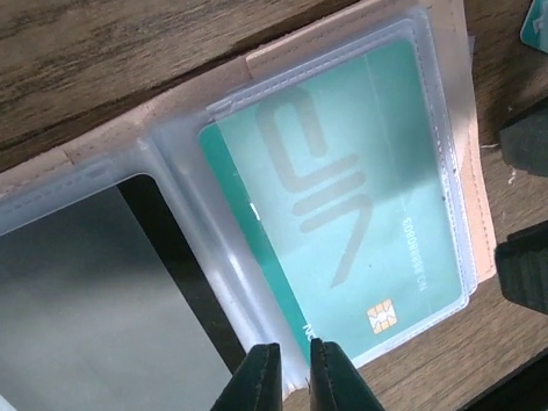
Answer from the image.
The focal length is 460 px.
[INFO] camera proximity the teal card at pixel (347, 201) vs the card holder at pixel (481, 201): teal card
[INFO] range to pixel (159, 195) (m): 0.102
[INFO] closest between pixel (358, 229) and pixel (22, 116): pixel (22, 116)
[INFO] pixel (435, 336) depth (m): 0.173
